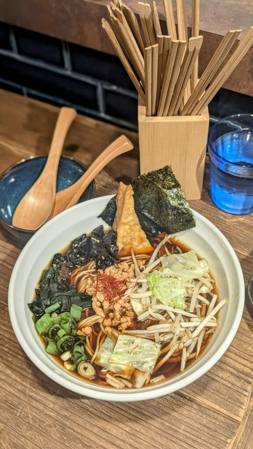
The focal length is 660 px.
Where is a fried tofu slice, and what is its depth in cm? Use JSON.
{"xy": [128, 225], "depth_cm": 67.1}
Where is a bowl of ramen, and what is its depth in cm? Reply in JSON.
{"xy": [127, 293], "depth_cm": 64.2}
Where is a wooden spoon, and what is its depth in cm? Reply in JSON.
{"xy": [45, 181], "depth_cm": 75.2}
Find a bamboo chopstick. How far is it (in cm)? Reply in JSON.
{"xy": [211, 70], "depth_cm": 60.6}
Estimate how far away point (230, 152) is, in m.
0.732
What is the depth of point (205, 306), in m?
0.628
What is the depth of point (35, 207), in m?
0.739
